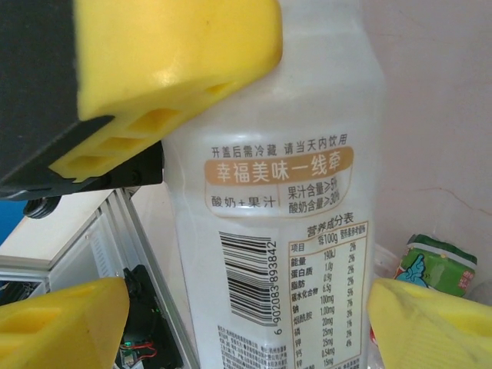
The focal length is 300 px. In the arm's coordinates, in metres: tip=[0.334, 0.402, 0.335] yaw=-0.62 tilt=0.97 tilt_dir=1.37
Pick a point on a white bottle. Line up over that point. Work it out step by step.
White bottle: at (285, 231)
Going straight down, the gripper lands at: (248, 292)
Offset right in the image ≈ 0.021 m
Offset up in the image ≈ 0.014 m
Image right, in the arm's axes = (cos(yaw), sin(yaw)) = (cos(-0.62), sin(-0.62)) = (0.814, -0.581)
Image up, in the arm's axes = (-sin(yaw), cos(yaw)) = (0.581, 0.814)
Move = offset right * image right + offset up * image up = 0.021 * (0.814, -0.581) + 0.014 * (0.581, 0.814) = (0.025, -0.001) m
New position = tip + move = (0.334, 0.402) + (0.025, -0.001) = (0.359, 0.401) m
Distance to move = sqrt(0.025^2 + (-0.001)^2) = 0.025 m
Lined up already (within 0.02 m)? 0.025 >= 0.02, so no
